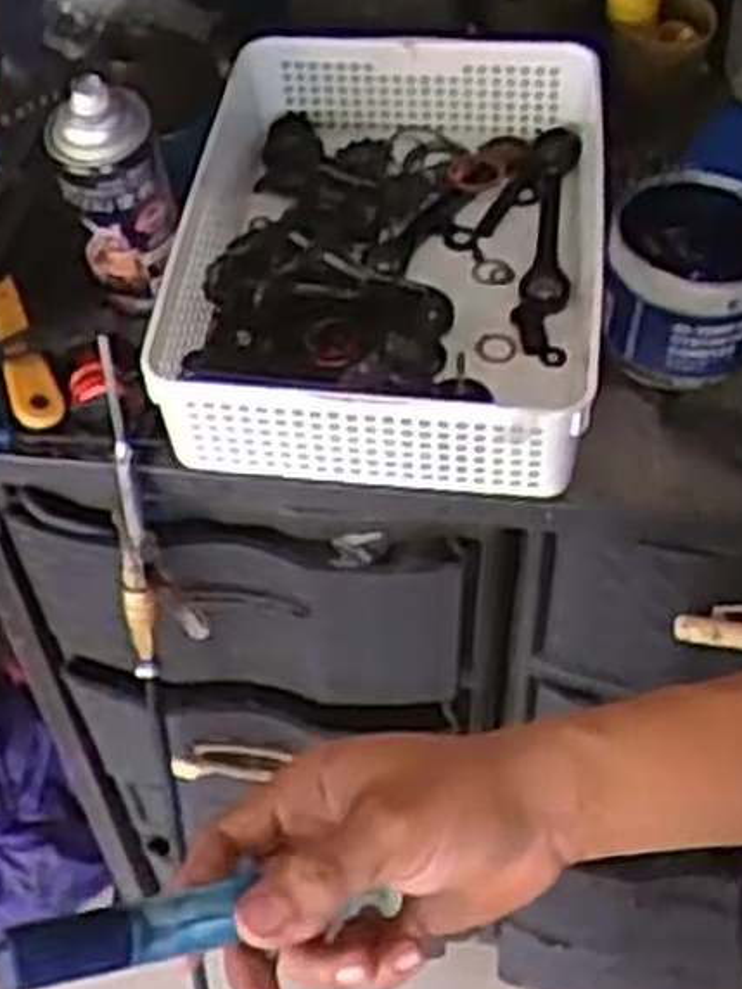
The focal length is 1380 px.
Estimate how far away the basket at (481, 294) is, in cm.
86.0
